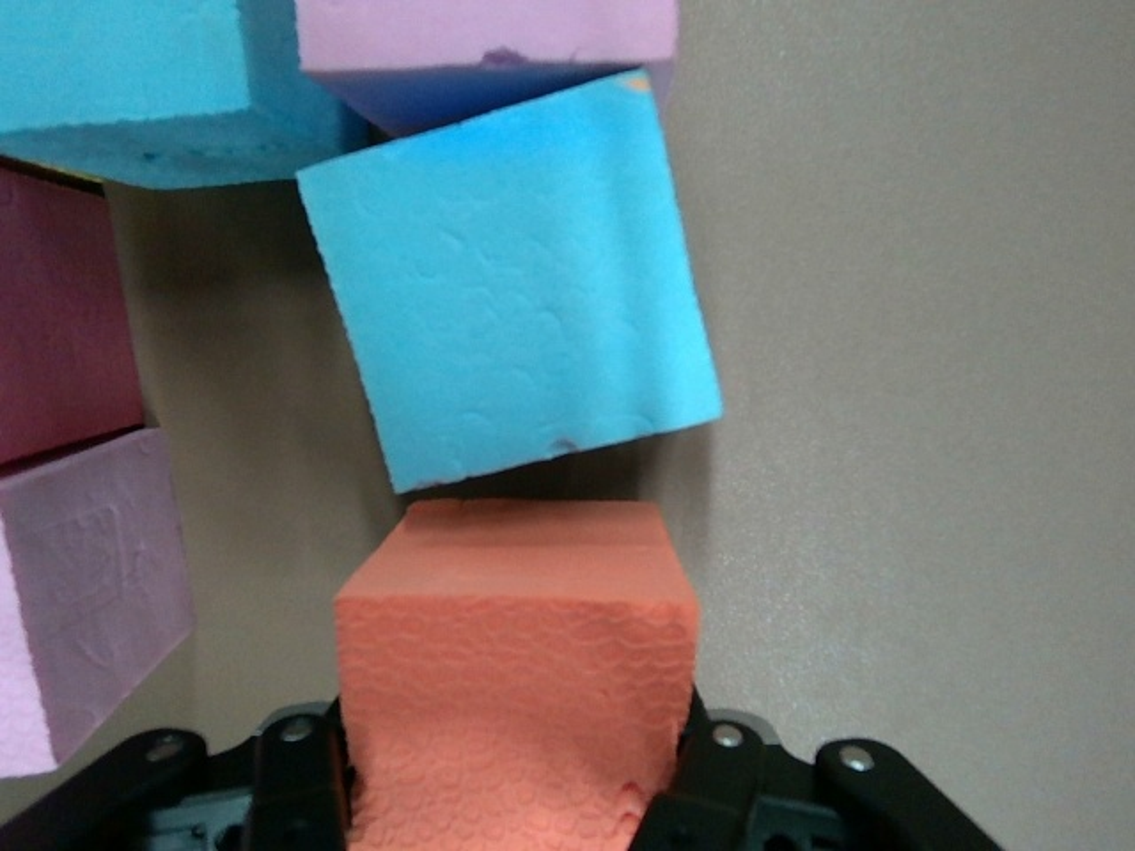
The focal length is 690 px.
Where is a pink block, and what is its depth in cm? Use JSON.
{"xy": [96, 607], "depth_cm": 15.4}
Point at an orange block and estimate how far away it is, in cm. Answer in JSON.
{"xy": [518, 637], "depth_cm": 10.9}
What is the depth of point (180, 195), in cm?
17.3
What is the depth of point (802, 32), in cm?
15.7
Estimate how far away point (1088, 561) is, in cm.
17.5
